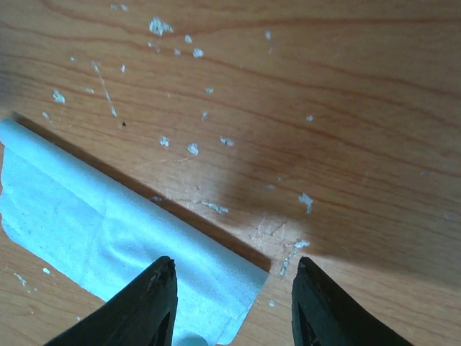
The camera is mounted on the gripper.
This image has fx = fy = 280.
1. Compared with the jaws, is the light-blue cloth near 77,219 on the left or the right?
From what I can see, left.
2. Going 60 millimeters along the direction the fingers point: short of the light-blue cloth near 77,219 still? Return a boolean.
false
